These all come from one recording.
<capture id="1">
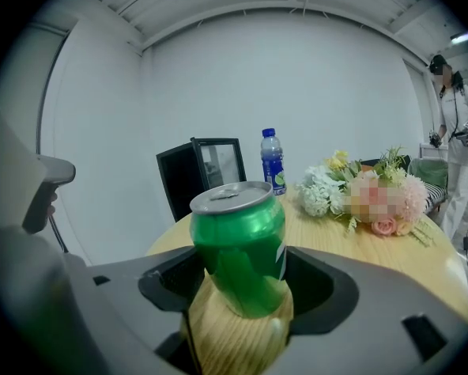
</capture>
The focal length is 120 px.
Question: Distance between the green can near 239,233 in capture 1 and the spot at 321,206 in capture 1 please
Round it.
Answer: 0.18 m

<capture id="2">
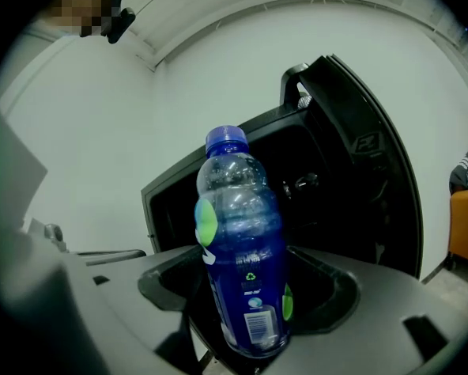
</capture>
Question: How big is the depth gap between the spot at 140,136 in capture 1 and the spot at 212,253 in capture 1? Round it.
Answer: 0.99 m

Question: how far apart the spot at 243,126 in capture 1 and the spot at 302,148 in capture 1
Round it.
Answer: 0.58 m

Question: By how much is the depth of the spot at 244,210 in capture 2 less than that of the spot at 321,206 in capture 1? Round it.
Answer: 0.10 m

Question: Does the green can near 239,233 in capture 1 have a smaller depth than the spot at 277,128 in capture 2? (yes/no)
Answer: yes

